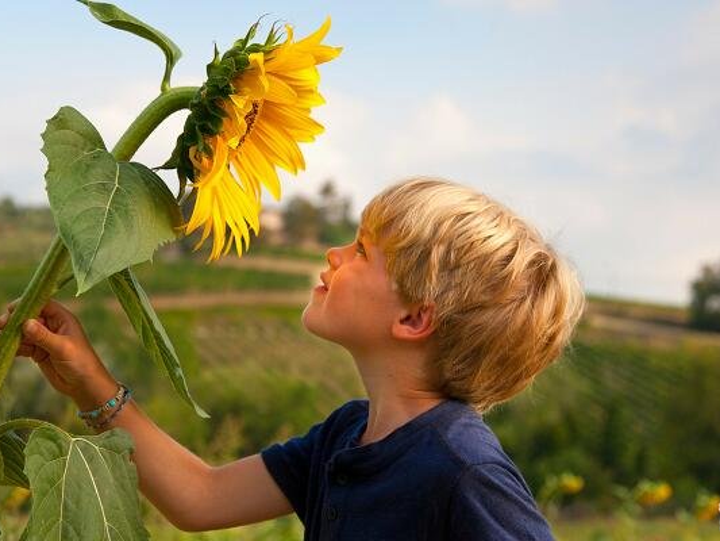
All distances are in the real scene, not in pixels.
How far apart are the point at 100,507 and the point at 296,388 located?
2630 centimetres

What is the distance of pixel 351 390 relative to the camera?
3504 centimetres

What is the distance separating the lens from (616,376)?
4313cm

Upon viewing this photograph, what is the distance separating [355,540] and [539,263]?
43cm

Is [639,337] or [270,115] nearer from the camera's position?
[270,115]

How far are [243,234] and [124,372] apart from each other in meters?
23.5

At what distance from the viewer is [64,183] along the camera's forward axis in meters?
1.15

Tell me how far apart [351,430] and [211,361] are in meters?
37.1

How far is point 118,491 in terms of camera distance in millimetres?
1262

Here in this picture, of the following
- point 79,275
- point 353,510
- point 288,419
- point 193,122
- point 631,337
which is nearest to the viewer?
point 79,275

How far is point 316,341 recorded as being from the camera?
1603 inches

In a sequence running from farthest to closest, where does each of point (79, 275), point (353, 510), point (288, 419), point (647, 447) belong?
point (647, 447) > point (288, 419) > point (353, 510) > point (79, 275)

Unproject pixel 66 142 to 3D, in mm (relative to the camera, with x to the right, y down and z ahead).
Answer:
(-289, -126, 1184)

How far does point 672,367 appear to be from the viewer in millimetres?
42458

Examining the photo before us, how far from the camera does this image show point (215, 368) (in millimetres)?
35136

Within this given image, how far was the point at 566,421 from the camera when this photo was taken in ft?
99.9

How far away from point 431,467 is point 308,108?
45 centimetres

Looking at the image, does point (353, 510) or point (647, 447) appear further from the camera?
point (647, 447)

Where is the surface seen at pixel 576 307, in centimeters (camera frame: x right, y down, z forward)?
(29, 5, 162)

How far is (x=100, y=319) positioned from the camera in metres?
29.2

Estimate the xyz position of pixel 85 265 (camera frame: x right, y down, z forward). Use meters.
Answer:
(-0.25, 0.00, 1.09)

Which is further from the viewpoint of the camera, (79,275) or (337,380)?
(337,380)

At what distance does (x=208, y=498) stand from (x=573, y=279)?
600 millimetres
